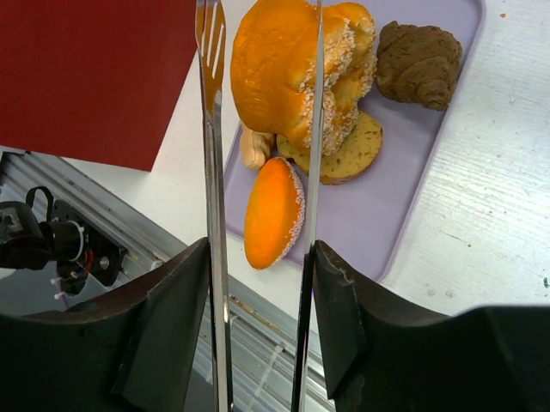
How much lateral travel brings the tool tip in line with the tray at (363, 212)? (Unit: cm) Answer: I need to move sideways to line up with the tray, and the move is 9.6 centimetres right.
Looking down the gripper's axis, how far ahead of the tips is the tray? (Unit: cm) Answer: Measured along the approach axis, the fingertips are short of the tray by 13.6 centimetres.
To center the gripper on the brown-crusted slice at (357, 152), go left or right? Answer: Compared with the jaws, the brown-crusted slice at (357, 152) is off to the right.
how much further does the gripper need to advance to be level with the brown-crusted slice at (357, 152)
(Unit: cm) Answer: The approach-axis offset between the TCP and the brown-crusted slice at (357, 152) is 17.0 centimetres.
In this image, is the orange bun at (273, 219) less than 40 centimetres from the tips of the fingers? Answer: Yes
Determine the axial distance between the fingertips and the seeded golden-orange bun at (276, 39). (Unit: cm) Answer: Projected onto the approach axis, the distance from the fingertips to the seeded golden-orange bun at (276, 39) comes to 17.7 centimetres.
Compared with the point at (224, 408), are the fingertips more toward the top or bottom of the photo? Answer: The fingertips are closer to the top edge than the point at (224, 408).
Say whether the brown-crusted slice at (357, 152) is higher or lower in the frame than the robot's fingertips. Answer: The brown-crusted slice at (357, 152) is higher in the frame.
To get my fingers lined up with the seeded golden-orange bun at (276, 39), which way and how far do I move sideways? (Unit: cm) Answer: The sideways correction needed to align the end effector with the seeded golden-orange bun at (276, 39) is 0.6 centimetres right.
